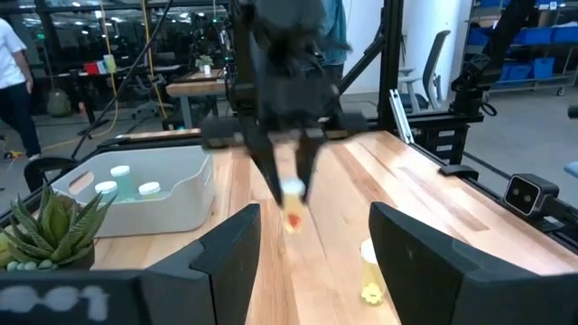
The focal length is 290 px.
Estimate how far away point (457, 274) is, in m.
0.058
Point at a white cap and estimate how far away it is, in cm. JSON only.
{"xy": [121, 171], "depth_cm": 45.7}
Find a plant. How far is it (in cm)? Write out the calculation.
Position in the image: (51, 238)
Edges: (56, 194), (59, 265)
Size in pixels = sqrt((59 - 56)**2 + (265 - 194)**2) = 71 px
Actual size ~ 6.8 cm
Depth = focal length * actual size / size in pixels = 290 * 6.8 / 71 = 27.8 cm
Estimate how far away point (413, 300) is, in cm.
7.5
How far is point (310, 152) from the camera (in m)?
0.328
